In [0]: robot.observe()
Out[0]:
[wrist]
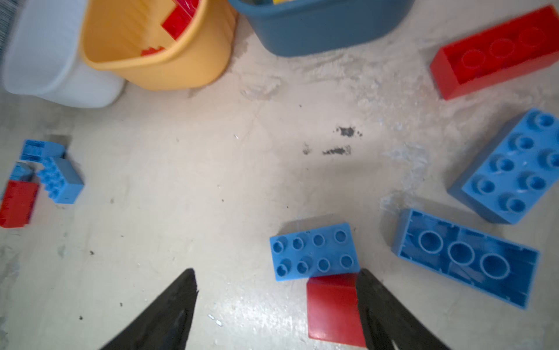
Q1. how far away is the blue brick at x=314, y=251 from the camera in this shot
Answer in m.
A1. 0.149 meters

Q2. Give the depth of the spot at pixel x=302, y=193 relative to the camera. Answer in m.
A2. 0.177 meters

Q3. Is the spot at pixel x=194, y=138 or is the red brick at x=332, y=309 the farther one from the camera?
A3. The spot at pixel x=194, y=138

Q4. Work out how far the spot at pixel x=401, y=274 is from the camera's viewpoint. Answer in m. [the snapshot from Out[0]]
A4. 0.144 meters

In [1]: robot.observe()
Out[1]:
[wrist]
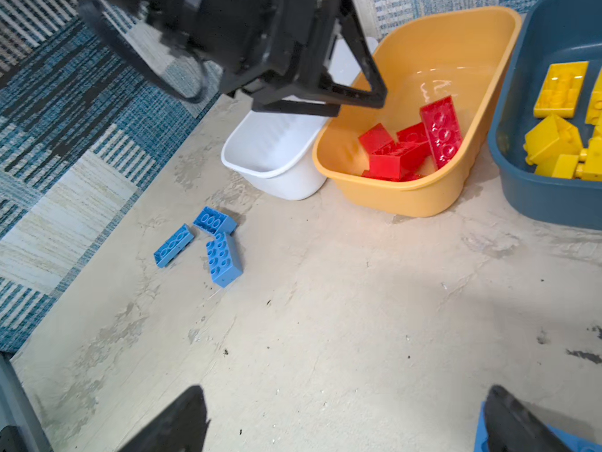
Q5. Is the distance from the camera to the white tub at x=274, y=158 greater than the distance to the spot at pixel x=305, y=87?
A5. Yes

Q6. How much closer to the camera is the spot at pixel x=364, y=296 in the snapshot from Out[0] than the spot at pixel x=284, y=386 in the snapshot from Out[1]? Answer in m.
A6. 0.191 meters

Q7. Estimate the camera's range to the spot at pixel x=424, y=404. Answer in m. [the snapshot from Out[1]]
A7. 0.208 meters

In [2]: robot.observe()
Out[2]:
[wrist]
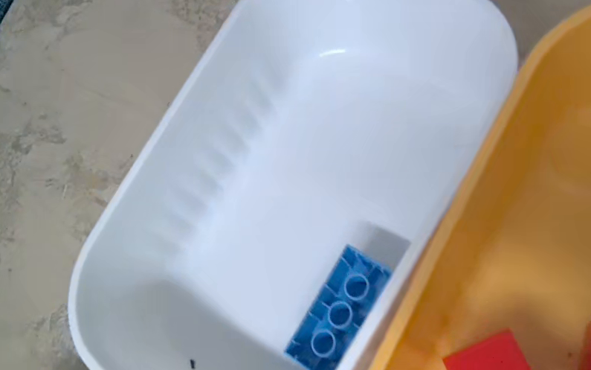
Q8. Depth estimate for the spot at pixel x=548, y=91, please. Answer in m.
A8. 0.235 meters

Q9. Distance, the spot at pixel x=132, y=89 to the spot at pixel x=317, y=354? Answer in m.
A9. 0.261 meters

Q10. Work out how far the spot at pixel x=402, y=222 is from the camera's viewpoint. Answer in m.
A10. 0.281 meters

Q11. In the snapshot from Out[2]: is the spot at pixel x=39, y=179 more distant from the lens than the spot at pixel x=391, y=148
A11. Yes

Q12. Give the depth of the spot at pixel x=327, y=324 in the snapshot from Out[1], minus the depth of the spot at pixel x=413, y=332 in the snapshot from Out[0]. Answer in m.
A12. 0.227 meters

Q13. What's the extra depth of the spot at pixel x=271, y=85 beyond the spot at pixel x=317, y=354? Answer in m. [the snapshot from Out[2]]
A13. 0.090 meters

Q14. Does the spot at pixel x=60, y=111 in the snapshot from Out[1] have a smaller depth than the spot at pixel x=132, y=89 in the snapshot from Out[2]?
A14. No

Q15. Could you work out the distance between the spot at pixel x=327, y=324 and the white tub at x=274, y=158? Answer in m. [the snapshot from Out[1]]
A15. 0.287 meters

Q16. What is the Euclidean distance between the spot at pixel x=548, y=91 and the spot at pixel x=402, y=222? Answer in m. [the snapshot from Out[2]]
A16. 0.094 meters

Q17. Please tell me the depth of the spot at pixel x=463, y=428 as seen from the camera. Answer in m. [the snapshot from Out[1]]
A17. 0.188 meters

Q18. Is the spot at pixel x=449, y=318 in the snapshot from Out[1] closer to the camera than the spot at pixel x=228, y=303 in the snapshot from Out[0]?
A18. No

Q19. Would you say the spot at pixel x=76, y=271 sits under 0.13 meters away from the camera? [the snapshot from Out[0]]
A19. No

